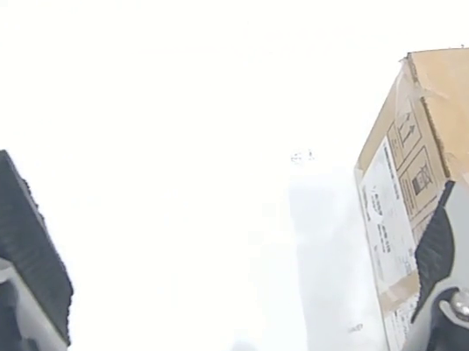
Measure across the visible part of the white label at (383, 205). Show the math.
Actual size ≈ 10.0 cm
Edge pixels: (374, 155), (398, 281)
Apparent size = √((398 - 374)² + (281 - 155)²) = 128 px
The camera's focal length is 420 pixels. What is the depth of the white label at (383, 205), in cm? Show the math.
Depth = focal length × actual size / apparent size = 420 × 10.0 / 128 = 32.8 cm
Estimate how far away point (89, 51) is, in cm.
49.1
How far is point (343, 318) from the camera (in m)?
0.35
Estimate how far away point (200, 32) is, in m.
0.50
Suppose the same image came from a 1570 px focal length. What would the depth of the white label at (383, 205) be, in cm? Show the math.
Depth = focal length × actual size / apparent size = 1570 × 10.0 / 128 = 122.7 cm
